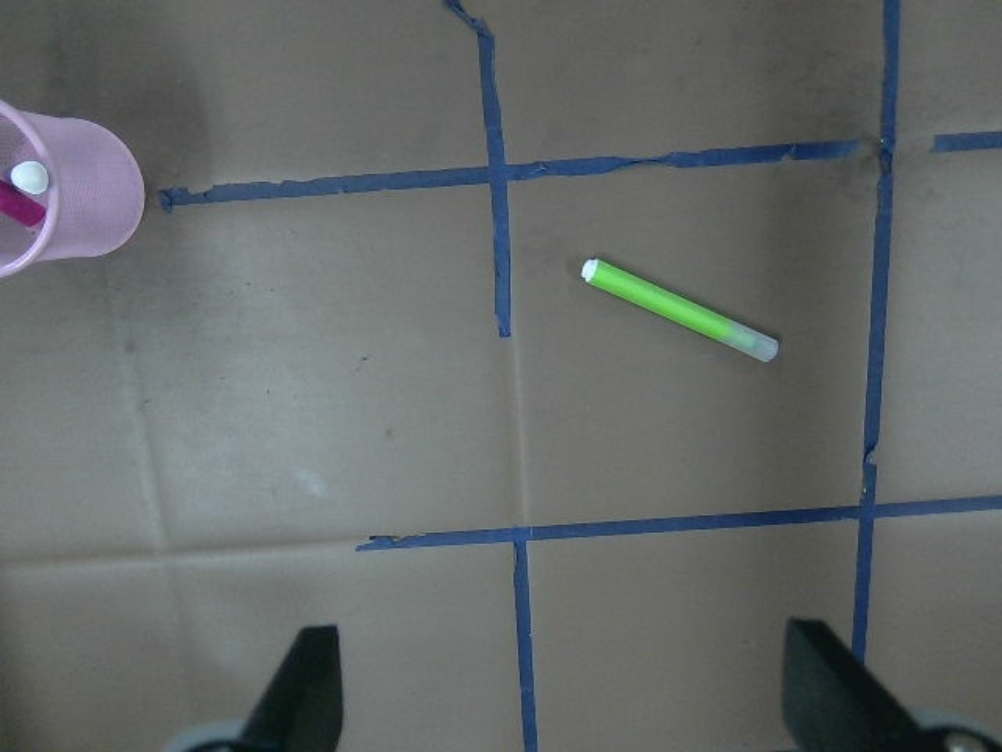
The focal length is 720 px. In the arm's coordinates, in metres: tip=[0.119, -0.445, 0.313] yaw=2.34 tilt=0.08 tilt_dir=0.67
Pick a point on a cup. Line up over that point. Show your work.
Cup: at (86, 206)
Spot straight below the gripper: (527, 381)
Error right in the picture ≈ -0.232 m
Error up in the picture ≈ 0.111 m
Picture right, in the arm's axes = (cos(yaw), sin(yaw)) = (cos(2.34), sin(2.34)) = (-0.696, 0.718)
Picture up, in the arm's axes = (-sin(yaw), cos(yaw)) = (-0.718, -0.696)
Move = error right · picture right + error up · picture up = -0.232 · (-0.696, 0.718) + 0.111 · (-0.718, -0.696) = (0.082, -0.244) m
Goal = tip + move = (0.119, -0.445) + (0.082, -0.244) = (0.201, -0.689) m
Distance to move = √(0.082² + (-0.244)²) = 0.257 m
Lined up before the move (within 0.02 m)? 0.257 ≥ 0.02, so no
